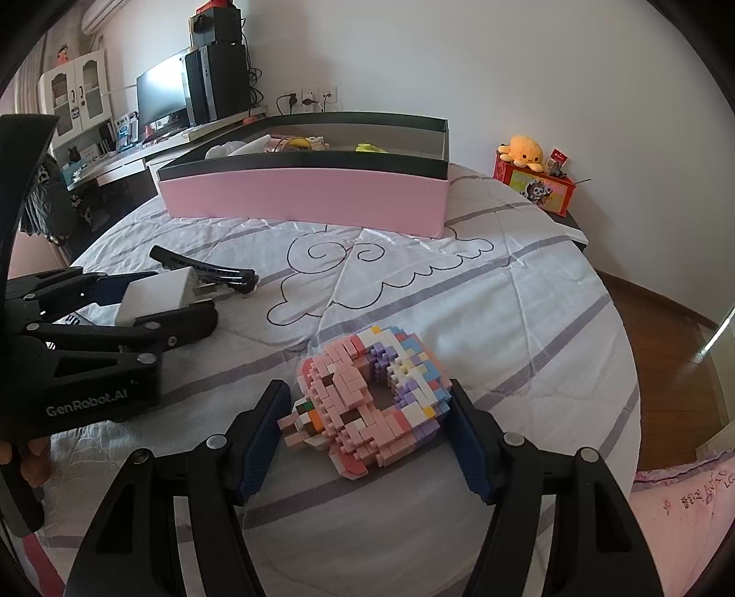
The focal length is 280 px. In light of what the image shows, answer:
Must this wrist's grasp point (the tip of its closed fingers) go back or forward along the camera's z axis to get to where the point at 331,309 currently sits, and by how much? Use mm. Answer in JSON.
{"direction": "forward", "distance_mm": 20}

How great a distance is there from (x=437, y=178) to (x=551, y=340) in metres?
0.12

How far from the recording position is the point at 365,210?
19.6cm

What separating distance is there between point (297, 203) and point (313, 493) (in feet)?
0.64

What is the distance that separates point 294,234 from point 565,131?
135.1 cm

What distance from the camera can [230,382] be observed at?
11.9 centimetres

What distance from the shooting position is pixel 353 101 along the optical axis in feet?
3.27

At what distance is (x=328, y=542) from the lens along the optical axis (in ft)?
0.24

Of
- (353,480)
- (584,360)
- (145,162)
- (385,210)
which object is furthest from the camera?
(145,162)

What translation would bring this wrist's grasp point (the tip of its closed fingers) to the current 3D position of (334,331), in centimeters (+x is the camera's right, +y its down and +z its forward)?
(-1.5, -2.8, 1.0)

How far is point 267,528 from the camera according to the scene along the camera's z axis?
75 mm

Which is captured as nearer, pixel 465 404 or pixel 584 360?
pixel 465 404

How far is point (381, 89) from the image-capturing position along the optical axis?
0.94 metres

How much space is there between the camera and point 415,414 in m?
0.09

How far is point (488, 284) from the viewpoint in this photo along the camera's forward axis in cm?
15.9

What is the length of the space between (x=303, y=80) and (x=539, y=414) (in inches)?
56.99

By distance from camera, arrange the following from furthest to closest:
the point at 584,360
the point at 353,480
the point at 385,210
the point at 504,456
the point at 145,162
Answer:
the point at 145,162 → the point at 385,210 → the point at 584,360 → the point at 353,480 → the point at 504,456

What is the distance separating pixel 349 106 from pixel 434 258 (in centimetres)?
123.6

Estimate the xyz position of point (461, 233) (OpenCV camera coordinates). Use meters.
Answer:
(0.076, -0.062, 0.200)

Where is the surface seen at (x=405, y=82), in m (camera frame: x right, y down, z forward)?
(0.183, -0.978, 0.888)

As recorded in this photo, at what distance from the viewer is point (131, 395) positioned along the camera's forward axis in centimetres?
7.3

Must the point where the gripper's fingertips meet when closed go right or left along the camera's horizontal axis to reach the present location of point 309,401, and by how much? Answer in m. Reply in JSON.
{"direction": "left", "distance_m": 0.020}

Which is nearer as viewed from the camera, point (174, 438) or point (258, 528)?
point (258, 528)

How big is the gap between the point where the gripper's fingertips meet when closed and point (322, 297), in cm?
5.8

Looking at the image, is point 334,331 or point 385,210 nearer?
point 334,331

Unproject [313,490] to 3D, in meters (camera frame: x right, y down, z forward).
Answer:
(-0.018, 0.063, 0.087)

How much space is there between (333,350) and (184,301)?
0.09 m
